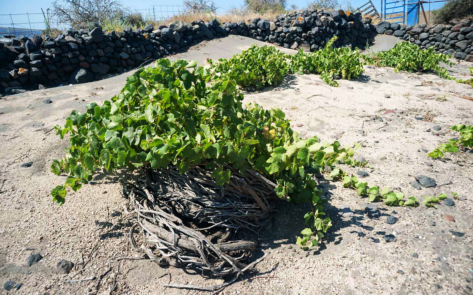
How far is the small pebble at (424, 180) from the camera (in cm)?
230.5
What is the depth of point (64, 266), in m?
1.66
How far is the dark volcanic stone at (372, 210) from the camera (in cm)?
204.7
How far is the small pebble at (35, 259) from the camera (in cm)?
168.3
